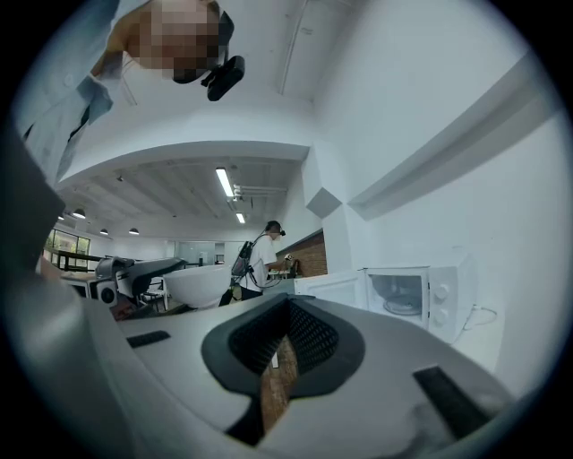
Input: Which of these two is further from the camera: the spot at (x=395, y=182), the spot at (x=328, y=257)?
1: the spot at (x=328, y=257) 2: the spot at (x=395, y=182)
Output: 1
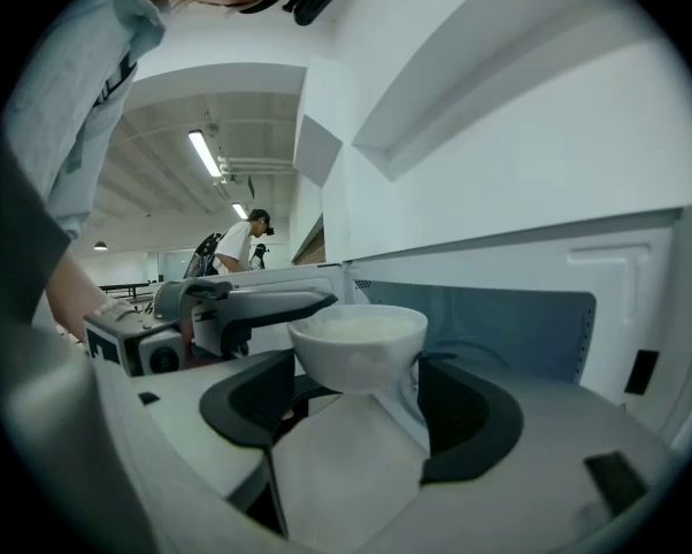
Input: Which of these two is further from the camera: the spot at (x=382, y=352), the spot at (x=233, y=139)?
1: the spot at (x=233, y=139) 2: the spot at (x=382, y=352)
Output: 1
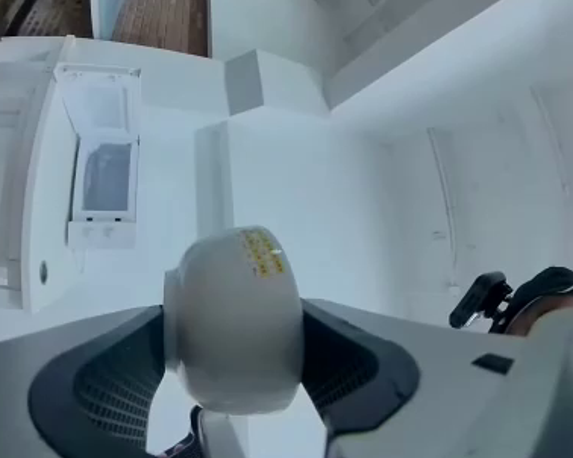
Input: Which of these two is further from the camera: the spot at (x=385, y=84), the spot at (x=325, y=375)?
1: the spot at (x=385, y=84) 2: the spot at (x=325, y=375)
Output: 1
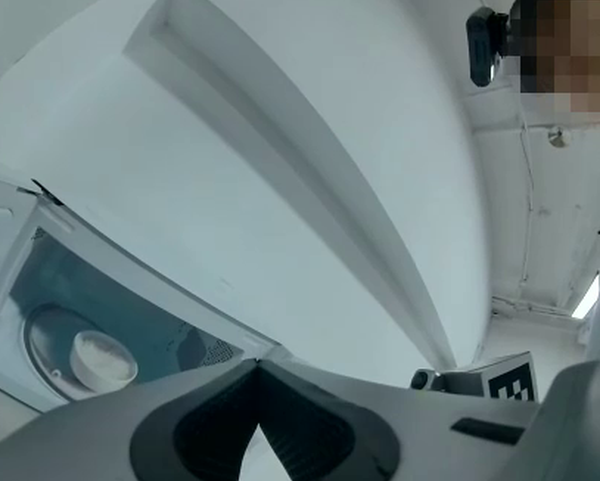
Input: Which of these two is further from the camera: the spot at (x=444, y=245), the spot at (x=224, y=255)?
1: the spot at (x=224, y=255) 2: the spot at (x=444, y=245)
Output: 2
